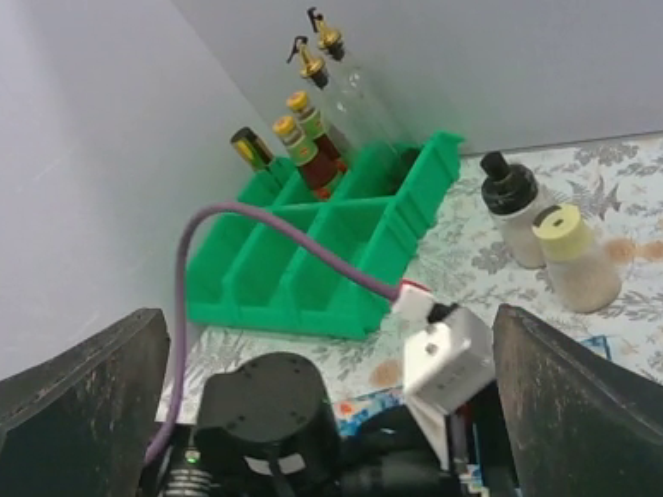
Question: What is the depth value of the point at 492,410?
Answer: 35.2 cm

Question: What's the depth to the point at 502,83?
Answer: 88.6 cm

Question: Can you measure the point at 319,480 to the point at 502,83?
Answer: 66.9 cm

